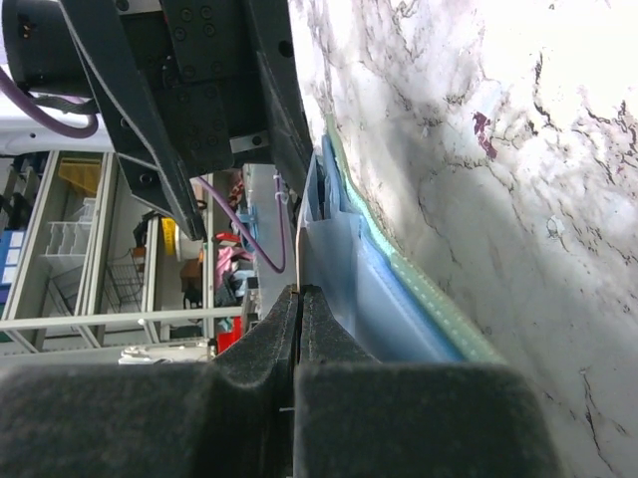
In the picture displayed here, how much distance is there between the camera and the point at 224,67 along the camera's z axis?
209 millimetres

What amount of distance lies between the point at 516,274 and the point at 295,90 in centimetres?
13.0

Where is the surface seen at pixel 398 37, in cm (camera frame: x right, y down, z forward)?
(4.8, -12.9, 24.5)

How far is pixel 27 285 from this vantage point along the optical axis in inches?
80.29

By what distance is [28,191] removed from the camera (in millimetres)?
2405

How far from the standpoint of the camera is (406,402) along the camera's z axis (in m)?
0.031

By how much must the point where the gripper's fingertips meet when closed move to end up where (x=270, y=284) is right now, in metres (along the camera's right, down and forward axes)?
(-0.095, 0.064, 0.618)

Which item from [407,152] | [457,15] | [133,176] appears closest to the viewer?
[457,15]

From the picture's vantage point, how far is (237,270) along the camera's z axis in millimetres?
2260

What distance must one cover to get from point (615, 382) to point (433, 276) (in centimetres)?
10.3

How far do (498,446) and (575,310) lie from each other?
12.3cm

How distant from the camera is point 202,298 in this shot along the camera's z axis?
7.711ft

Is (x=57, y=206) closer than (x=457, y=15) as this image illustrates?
No

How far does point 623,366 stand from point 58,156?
300.5 cm

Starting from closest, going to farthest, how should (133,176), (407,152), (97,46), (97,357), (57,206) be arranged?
1. (97,46)
2. (133,176)
3. (407,152)
4. (97,357)
5. (57,206)

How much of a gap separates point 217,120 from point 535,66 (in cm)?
15.7

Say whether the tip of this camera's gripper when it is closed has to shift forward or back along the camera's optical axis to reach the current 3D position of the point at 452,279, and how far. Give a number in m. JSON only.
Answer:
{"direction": "forward", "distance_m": 0.048}

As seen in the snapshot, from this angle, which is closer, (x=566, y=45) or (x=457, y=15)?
(x=566, y=45)

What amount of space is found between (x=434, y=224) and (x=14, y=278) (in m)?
2.463

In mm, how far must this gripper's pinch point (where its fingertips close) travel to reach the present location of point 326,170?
48

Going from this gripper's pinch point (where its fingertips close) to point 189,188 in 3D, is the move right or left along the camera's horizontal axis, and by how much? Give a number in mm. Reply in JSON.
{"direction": "left", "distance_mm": 49}

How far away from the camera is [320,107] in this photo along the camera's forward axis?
415mm

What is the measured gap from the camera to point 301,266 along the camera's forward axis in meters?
0.145

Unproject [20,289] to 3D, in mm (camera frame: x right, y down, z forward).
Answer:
(-1554, 244, 1988)

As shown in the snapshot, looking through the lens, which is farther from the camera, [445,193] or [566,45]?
[445,193]

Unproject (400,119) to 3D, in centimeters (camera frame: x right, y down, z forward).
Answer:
(4.9, -7.7, 24.4)

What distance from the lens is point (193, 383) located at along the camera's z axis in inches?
1.35
